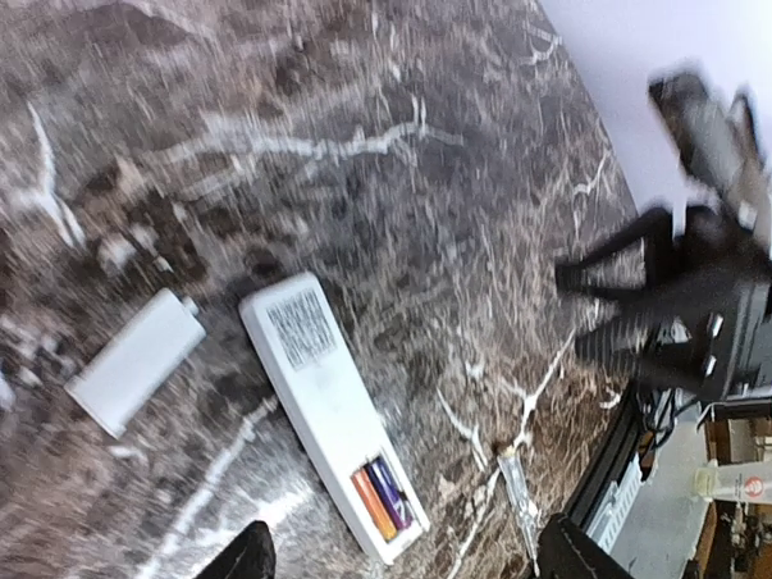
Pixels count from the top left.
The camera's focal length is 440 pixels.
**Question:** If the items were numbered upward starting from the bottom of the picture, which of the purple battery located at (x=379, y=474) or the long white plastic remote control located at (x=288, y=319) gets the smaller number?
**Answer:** The purple battery.

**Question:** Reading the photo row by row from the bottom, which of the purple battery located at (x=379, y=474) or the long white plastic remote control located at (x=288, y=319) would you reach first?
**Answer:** The purple battery.

